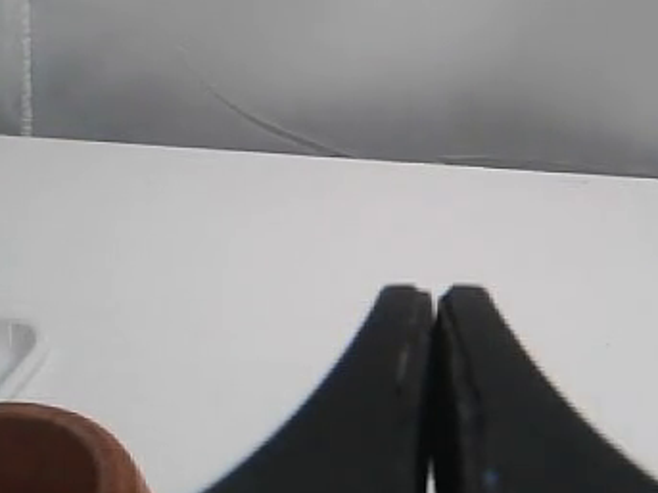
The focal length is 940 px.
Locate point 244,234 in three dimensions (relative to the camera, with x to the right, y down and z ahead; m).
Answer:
(-0.055, -0.008, 0.628)

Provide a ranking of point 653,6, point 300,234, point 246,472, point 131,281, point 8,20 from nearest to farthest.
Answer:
point 246,472, point 131,281, point 300,234, point 653,6, point 8,20

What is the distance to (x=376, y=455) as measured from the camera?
78 millimetres

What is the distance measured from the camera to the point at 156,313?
547 mm

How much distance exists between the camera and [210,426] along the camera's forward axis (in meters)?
0.462

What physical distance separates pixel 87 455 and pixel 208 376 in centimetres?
22.4

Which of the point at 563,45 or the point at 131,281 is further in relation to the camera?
the point at 563,45

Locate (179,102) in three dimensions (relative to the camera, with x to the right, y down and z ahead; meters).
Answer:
(-0.128, -0.124, 0.820)

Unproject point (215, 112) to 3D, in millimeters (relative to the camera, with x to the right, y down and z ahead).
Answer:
(-97, -116, 819)

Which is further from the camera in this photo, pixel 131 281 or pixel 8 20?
pixel 8 20

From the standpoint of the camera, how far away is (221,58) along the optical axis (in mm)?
797

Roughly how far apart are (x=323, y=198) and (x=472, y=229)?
0.366ft

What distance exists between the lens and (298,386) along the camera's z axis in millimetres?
488

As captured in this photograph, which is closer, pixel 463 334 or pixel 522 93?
pixel 463 334

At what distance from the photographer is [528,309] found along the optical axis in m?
0.550

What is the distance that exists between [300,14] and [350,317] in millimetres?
326

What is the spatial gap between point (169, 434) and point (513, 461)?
396 millimetres

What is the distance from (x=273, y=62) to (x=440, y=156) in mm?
163

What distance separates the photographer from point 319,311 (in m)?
0.548

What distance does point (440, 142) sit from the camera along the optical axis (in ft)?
2.633

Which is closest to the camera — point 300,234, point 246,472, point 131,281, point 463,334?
point 246,472

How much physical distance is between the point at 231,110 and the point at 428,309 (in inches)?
28.54

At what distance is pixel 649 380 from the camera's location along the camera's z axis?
1.609 feet
